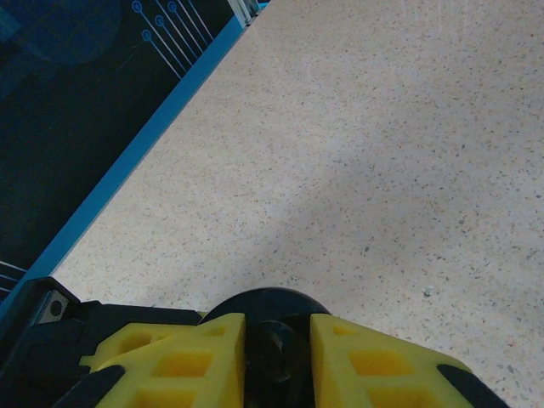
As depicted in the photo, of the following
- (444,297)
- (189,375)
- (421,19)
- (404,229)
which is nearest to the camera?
(189,375)

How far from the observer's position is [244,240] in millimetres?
379

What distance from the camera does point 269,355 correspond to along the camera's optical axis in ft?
0.285

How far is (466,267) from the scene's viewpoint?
27.3 centimetres

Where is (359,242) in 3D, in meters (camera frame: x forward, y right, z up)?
(0.322, 0.084, -0.034)

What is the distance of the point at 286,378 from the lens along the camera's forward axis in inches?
3.42

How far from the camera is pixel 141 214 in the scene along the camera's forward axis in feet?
1.559

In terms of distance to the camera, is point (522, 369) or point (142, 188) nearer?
point (522, 369)

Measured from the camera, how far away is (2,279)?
1.693ft

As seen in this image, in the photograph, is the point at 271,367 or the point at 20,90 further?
the point at 20,90

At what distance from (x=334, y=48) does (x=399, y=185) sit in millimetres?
266

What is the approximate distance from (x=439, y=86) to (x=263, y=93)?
24.3cm

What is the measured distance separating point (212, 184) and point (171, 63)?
0.320 m

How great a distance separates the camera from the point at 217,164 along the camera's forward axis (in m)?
0.463

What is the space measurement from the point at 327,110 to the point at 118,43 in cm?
37.5

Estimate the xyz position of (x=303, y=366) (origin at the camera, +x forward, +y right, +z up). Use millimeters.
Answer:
(88, 8, -43)

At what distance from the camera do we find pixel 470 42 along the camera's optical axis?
39.1 cm

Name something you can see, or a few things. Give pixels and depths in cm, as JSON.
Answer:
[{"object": "black earbud", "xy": [275, 351], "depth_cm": 8.6}]
